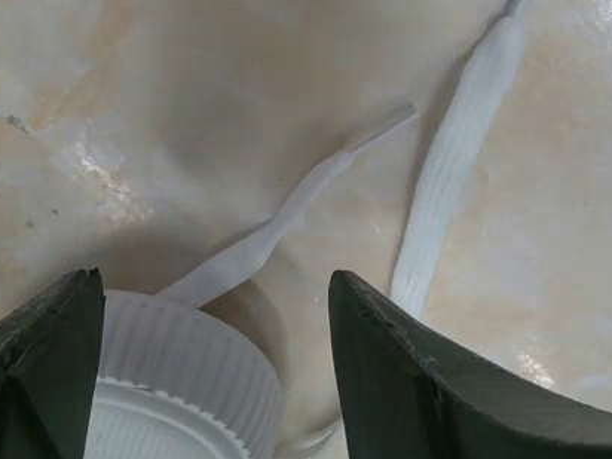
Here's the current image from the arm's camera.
which is nearer, the spot at <409, 171> or the spot at <539, 421>
Answer:
The spot at <539, 421>.
how far is it the spot at <370, 306> to the spot at <539, 421>
(Unit: centimetres)
Answer:
About 5.0 cm.
I'd like the distance from the camera to the spot at <370, 306>. (Unit: centimetres)
Answer:
About 11.9 cm.
Give me the depth of the spot at <297, 63>. (Unit: centimetres)
Answer:
About 15.2 cm.
Measure the straight-line distance from the spot at <69, 168> to the spot at <331, 181>. (Unit: centimetres)
Answer:
About 7.2 cm.
How far from the camera would you say the spot at <459, 141> is? (Unit: centimetres)
Answer:
About 15.8 cm.
What's the camera's distance to the spot at <331, 181>? (Unit: centimetres)
Answer:
About 16.7 cm.
